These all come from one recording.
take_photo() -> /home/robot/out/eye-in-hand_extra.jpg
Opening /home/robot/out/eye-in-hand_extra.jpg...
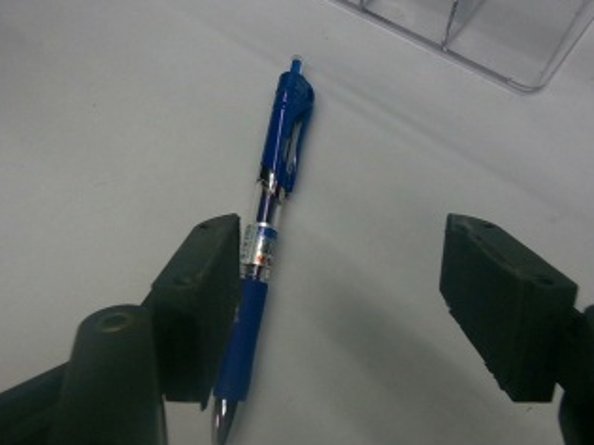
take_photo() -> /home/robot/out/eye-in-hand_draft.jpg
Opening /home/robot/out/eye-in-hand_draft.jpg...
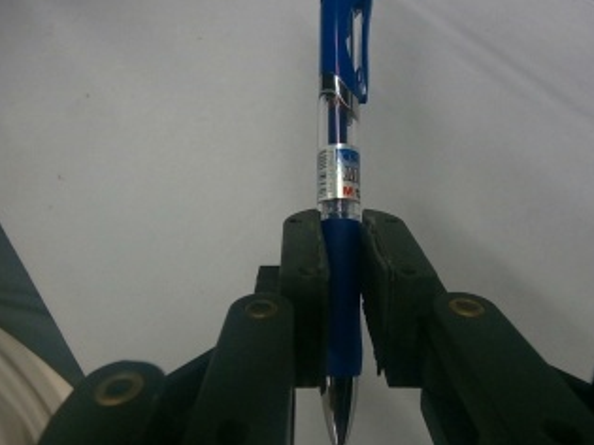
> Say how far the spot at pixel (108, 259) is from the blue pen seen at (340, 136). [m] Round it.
roughly 0.13 m
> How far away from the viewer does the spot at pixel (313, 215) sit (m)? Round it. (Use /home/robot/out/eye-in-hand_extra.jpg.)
roughly 0.16 m
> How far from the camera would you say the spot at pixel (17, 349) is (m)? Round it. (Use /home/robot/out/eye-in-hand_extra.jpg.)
roughly 0.16 m
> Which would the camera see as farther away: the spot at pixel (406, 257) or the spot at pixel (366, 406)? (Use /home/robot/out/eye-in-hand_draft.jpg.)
the spot at pixel (366, 406)
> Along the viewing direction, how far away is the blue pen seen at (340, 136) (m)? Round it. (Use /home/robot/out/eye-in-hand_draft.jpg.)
roughly 0.10 m
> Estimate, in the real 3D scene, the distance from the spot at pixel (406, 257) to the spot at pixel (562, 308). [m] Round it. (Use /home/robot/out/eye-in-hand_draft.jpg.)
roughly 0.08 m
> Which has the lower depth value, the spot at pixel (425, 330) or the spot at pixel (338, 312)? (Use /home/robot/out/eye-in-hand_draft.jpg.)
the spot at pixel (425, 330)
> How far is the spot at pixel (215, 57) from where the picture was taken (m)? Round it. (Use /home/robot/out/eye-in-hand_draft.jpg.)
roughly 0.19 m
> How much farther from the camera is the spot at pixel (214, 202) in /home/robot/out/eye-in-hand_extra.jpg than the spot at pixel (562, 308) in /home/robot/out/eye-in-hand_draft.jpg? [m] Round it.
0.04 m
